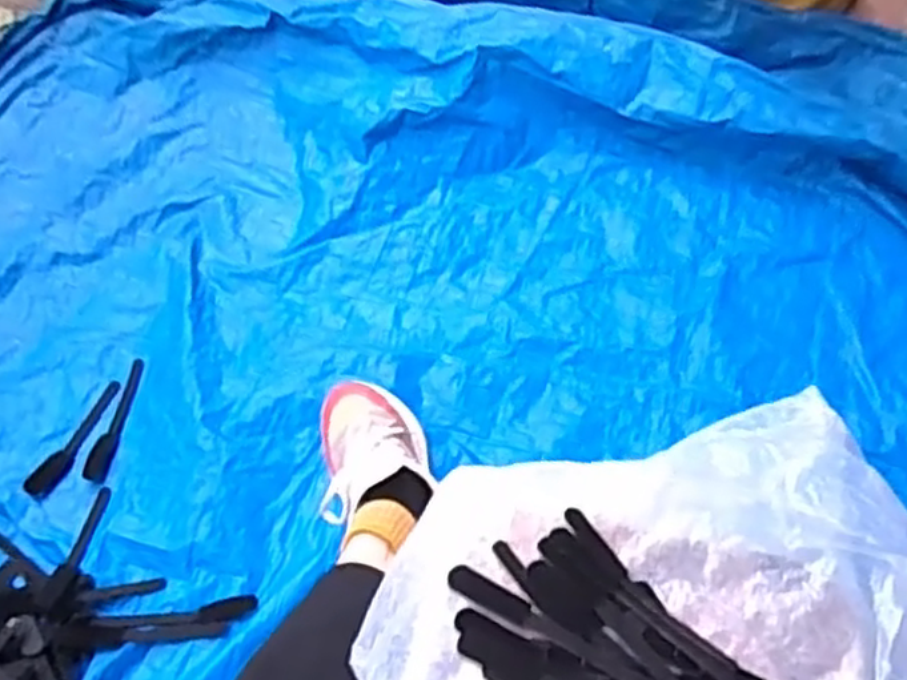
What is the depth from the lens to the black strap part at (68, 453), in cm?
93.6
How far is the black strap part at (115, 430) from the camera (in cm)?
94.7
